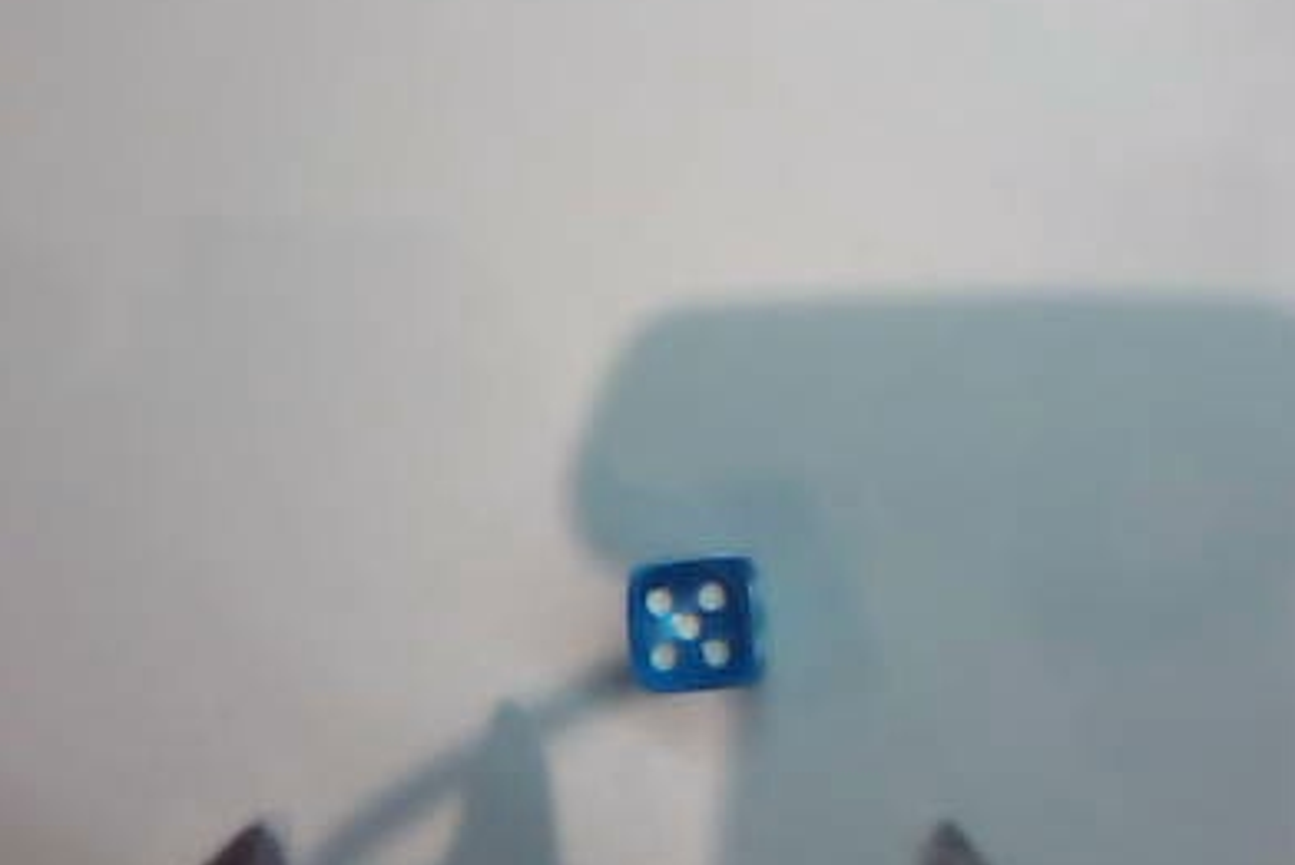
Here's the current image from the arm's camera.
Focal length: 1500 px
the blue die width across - 1.1 cm
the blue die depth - 13.6 cm
